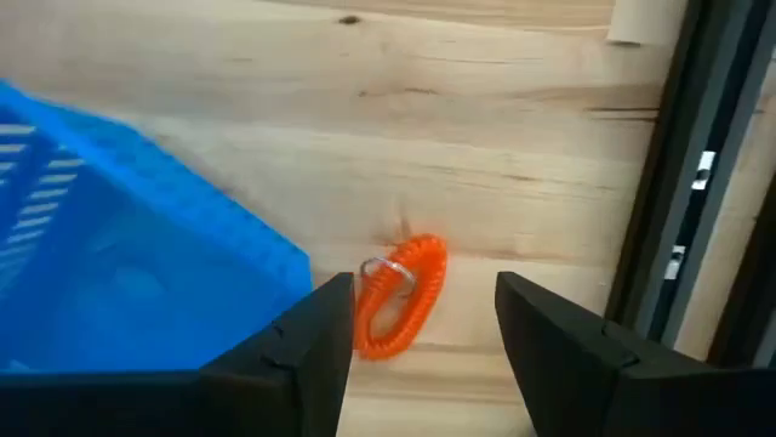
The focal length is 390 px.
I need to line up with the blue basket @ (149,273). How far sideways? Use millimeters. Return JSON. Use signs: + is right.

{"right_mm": -111}

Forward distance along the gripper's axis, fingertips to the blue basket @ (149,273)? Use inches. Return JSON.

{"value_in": 1.8}

